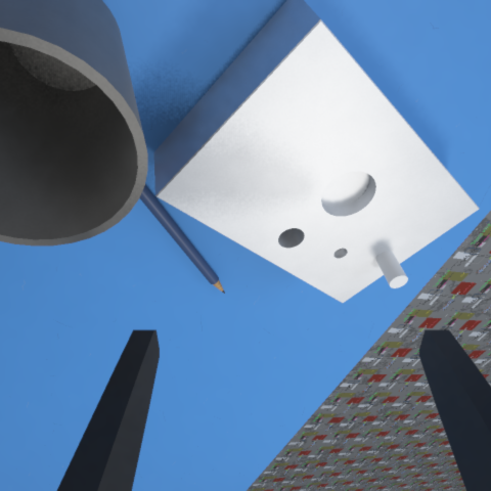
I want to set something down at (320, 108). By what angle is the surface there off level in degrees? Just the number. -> 0
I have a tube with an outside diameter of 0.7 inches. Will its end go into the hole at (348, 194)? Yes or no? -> Yes.
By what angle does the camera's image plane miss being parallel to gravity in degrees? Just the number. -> 44
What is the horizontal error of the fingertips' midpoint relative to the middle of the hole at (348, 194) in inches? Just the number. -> 2.3
